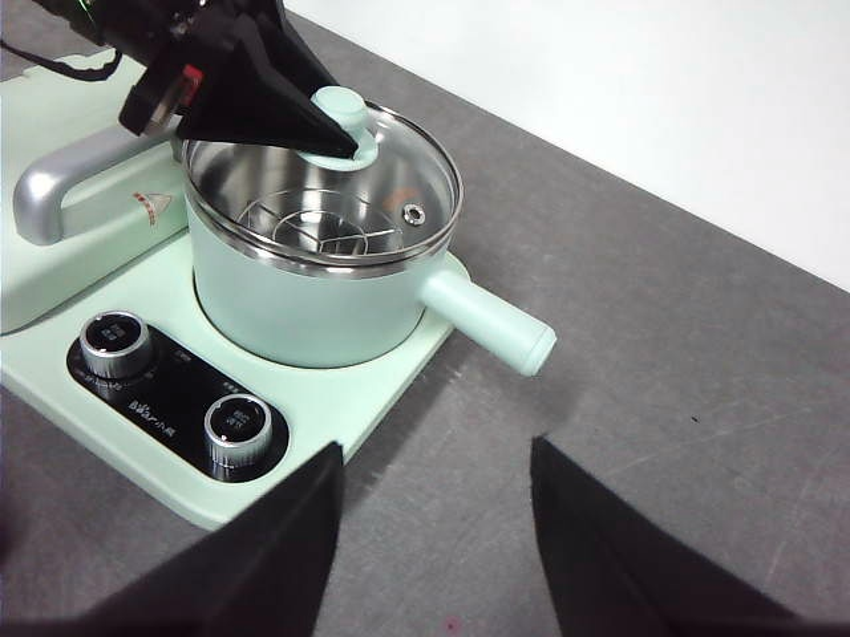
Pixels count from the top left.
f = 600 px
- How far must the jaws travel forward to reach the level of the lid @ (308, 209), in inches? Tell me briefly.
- Roughly 12 inches.
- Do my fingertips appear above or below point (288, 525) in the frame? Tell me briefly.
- In the frame, the fingertips are above point (288, 525).
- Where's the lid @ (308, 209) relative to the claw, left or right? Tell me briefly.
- Going by the photo, left.
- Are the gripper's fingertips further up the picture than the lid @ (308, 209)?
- No.
